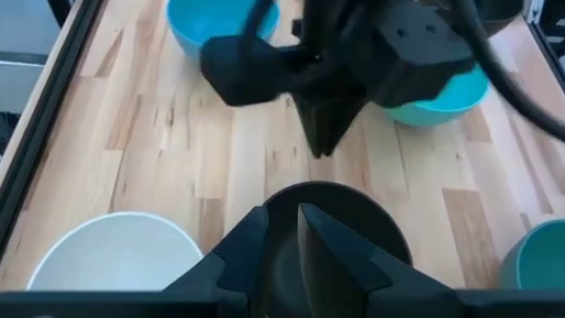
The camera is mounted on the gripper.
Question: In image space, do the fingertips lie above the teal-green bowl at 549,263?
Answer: yes

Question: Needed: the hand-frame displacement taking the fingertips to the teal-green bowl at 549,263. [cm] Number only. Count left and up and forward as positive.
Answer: (-30.5, -17.4, +21.5)

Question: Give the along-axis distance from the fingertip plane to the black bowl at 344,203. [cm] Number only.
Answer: 22.1

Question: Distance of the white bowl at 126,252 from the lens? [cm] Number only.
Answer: 34.3

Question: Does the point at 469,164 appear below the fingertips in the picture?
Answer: no

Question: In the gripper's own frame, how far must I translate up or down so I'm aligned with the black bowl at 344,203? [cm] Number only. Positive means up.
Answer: -10.6

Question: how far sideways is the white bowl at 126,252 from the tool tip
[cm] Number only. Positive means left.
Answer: +12.8

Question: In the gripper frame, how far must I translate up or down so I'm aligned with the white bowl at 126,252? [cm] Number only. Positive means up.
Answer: -14.7

